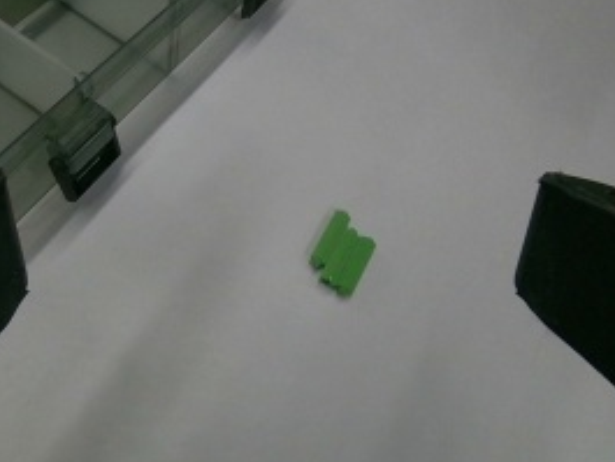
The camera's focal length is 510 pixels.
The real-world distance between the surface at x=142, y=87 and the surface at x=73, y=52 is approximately 4.0 cm.
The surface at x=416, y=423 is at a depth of 18.1 cm.
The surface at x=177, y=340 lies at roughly 16.7 cm from the camera.
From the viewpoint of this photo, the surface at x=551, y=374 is 20.5 cm away.
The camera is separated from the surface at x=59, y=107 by 14.3 cm.
